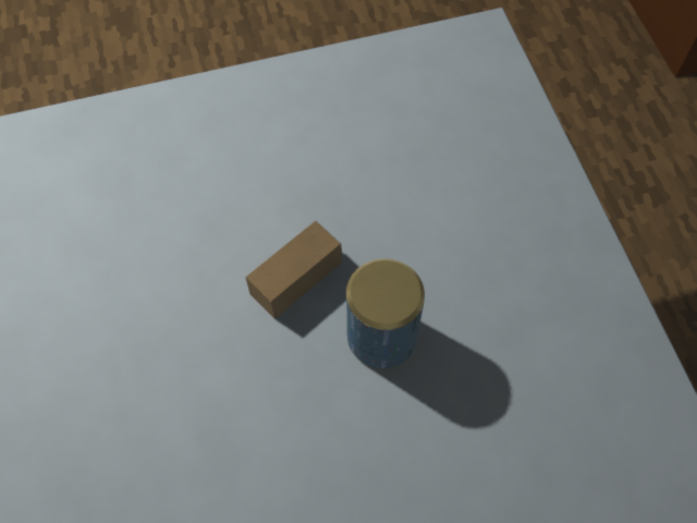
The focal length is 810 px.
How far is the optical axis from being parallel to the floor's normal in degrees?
28

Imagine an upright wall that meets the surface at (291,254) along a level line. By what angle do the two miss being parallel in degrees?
90

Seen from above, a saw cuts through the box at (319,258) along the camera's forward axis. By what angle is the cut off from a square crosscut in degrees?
44

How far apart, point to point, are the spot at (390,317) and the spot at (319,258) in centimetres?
13.7

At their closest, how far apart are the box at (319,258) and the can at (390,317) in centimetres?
5.7

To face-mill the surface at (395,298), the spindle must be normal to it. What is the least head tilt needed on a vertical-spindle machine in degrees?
0

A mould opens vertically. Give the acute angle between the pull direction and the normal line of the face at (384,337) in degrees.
90

